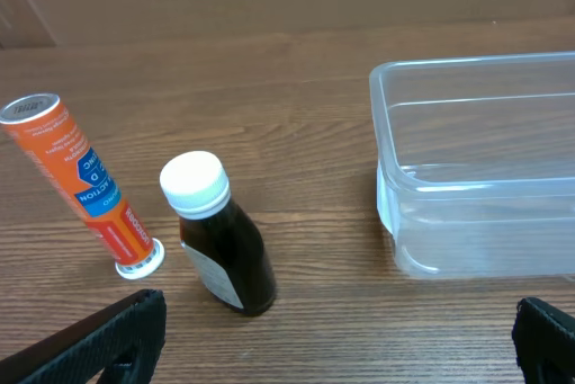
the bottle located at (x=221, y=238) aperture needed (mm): 38
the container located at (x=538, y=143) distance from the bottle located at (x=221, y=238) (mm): 278
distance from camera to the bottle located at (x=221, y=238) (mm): 189
